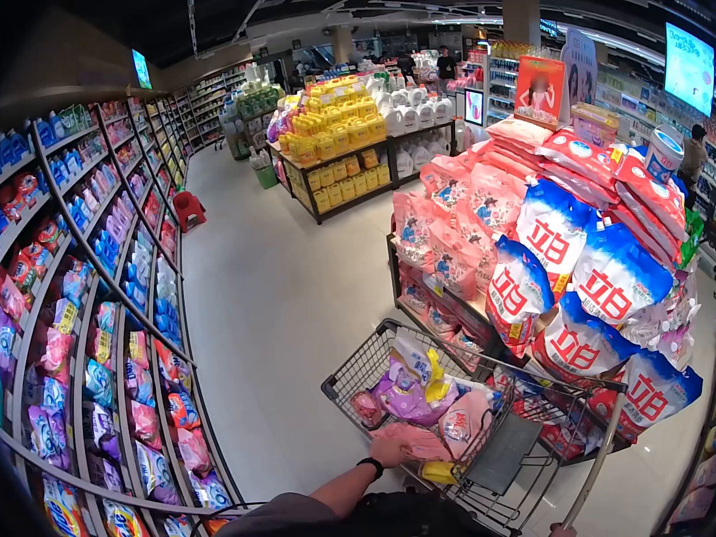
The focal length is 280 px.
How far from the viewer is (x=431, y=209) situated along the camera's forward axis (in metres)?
1.13

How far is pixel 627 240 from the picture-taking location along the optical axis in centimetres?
56.1

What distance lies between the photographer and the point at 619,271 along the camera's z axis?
1.916ft

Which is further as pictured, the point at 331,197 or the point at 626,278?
the point at 331,197

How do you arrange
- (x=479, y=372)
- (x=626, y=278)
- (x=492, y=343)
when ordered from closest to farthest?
1. (x=626, y=278)
2. (x=492, y=343)
3. (x=479, y=372)

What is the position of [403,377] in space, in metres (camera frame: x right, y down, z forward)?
(0.159, 0.395, 0.933)

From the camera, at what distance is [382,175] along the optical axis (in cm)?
299.1

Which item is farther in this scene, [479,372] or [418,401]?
[479,372]

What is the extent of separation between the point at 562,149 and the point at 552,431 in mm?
1300

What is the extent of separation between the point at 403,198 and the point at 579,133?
0.83 metres

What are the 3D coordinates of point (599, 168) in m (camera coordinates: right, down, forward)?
(0.802, -0.337, 0.609)

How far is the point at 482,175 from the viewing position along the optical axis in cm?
98.0

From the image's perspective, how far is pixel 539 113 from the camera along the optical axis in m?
0.79

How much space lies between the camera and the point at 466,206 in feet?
3.49

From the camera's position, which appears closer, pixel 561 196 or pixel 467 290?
pixel 561 196

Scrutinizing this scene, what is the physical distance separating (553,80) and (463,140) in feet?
9.57

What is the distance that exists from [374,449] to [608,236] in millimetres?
951

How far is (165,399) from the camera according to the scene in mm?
1257

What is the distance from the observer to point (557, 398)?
0.86 m

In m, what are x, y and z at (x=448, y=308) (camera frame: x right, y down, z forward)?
(0.493, 0.221, 1.440)

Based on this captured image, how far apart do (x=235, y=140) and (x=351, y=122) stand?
3.86m

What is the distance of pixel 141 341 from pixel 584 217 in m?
2.29

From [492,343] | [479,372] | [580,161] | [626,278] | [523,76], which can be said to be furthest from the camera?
[479,372]
